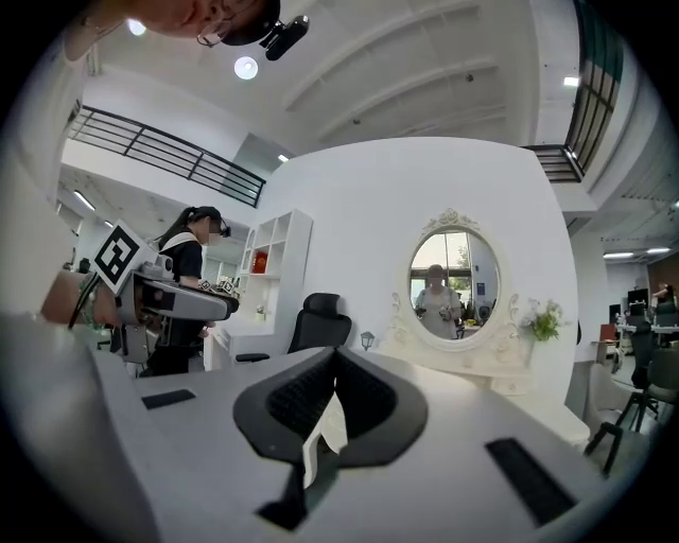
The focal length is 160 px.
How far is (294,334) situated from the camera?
1.18m

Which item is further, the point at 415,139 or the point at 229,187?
the point at 229,187

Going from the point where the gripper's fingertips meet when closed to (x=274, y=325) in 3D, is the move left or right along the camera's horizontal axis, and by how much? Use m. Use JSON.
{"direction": "left", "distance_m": 0.537}

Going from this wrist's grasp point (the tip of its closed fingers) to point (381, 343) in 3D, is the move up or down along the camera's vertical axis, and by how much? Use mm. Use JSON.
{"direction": "down", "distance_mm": 358}

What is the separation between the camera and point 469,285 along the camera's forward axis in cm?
67.2

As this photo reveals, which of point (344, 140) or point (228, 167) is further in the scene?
point (344, 140)

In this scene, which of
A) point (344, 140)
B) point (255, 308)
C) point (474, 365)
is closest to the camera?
point (474, 365)

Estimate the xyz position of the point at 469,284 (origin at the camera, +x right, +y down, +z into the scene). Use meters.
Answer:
(0.643, 0.077, 0.672)

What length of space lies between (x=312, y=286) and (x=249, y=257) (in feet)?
3.23

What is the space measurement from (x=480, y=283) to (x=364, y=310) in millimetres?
695

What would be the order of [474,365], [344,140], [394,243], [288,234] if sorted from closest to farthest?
[474,365] < [394,243] < [288,234] < [344,140]

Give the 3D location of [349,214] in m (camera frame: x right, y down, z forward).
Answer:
(0.076, -0.460, 1.307)

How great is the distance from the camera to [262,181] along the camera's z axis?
3470 millimetres

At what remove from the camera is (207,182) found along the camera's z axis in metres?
2.73

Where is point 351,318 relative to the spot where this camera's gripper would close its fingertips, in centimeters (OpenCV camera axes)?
(8.5, 29.4, 98.6)

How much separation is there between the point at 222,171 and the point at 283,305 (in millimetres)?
3970

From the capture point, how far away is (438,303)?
0.74 m

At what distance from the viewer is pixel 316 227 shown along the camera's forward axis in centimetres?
155.9

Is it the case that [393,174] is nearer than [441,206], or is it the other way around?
[441,206]

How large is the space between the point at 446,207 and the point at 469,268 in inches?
14.70

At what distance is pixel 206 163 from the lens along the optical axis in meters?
2.72

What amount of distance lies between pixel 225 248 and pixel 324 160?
290.3 centimetres

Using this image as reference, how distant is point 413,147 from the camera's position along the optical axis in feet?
3.37

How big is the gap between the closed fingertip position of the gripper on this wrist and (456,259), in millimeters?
883

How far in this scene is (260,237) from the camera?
1758mm

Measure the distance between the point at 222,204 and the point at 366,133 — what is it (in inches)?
168.65

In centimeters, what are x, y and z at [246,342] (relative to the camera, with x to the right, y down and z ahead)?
(-69.5, 54.0, 103.0)
